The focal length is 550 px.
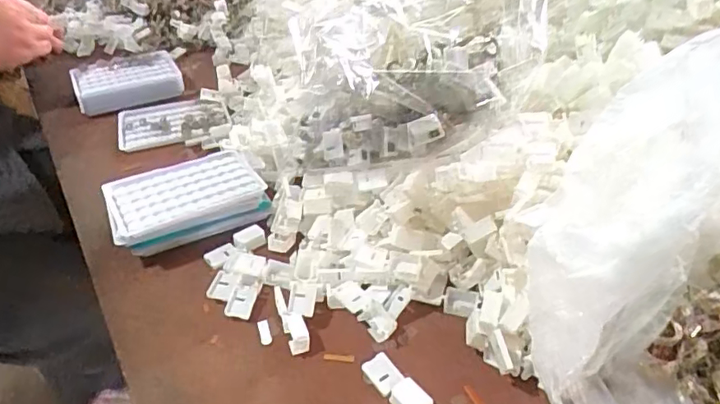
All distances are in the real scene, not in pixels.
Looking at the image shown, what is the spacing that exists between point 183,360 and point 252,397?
0.208 ft

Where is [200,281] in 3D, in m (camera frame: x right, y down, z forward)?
(-0.132, 0.066, 0.454)

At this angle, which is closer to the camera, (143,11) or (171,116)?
(171,116)

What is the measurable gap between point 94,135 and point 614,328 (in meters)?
0.634

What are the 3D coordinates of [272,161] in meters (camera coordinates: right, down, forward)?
(-0.092, -0.043, 0.574)

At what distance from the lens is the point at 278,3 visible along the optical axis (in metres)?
0.872

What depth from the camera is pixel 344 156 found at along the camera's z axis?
0.490m

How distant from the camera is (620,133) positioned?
0.340 m

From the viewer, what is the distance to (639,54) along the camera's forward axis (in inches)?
18.74

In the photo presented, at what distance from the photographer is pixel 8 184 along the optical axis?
830 mm

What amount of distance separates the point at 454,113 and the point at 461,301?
0.564 ft

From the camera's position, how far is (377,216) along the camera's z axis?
1.481ft

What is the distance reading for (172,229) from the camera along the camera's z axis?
48.0 centimetres

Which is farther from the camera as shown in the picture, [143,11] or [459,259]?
[143,11]

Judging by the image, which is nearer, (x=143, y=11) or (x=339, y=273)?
(x=339, y=273)

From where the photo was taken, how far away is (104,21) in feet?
3.163

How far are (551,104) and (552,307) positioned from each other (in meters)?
0.240

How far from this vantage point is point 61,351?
2.601 feet

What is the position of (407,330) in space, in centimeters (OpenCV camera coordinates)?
(3.6, 9.7, 41.2)

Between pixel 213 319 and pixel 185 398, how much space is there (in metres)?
0.070

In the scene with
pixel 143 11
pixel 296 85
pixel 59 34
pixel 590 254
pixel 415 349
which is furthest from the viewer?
pixel 143 11

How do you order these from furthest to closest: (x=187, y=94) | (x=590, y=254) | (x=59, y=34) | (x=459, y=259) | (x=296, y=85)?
(x=59, y=34)
(x=187, y=94)
(x=296, y=85)
(x=459, y=259)
(x=590, y=254)

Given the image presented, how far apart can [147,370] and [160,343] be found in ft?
0.086
